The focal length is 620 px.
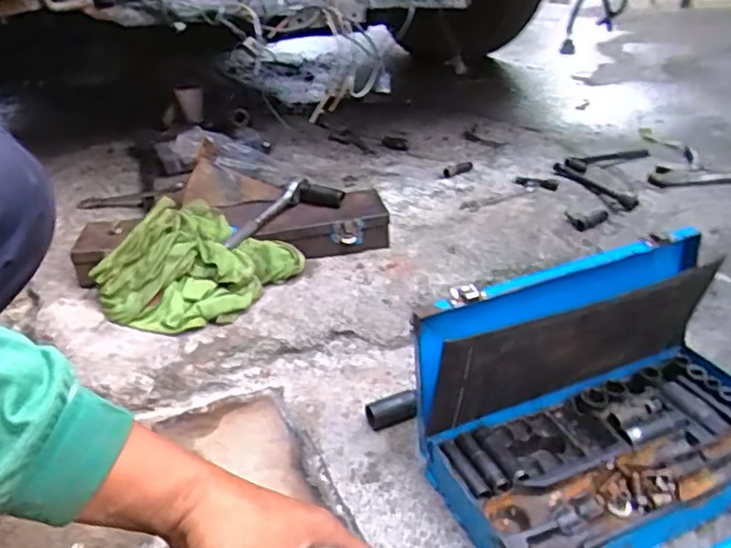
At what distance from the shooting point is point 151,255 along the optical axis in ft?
2.531

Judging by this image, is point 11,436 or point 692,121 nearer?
point 11,436

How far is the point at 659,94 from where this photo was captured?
6.095 ft

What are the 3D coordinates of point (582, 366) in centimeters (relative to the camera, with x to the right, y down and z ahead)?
(20.8, 8.9, 59.8)

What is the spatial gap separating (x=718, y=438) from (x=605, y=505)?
0.135 meters

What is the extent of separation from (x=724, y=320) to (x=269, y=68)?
6.297 feet

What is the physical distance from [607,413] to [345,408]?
0.262m

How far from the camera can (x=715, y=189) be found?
1.172 m

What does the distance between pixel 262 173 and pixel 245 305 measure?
1.224 ft

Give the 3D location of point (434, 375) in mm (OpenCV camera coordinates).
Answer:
(58, 84, 519)

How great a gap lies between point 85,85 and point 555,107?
4.145ft

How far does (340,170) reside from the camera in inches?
47.69

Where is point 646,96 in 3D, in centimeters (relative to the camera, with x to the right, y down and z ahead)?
(84.4, -53.5, 187.5)

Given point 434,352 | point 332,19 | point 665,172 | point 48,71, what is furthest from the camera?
point 48,71

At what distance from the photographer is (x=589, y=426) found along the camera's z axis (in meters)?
0.601

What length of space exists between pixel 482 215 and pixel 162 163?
64.1cm

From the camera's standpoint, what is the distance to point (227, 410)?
2.136ft

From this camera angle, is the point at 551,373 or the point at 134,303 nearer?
the point at 551,373

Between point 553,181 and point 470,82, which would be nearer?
point 553,181

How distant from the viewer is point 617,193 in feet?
3.752

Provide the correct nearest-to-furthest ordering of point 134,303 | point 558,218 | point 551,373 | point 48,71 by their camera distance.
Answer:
1. point 551,373
2. point 134,303
3. point 558,218
4. point 48,71

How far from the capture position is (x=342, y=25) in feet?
3.135

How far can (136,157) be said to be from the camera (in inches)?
53.35
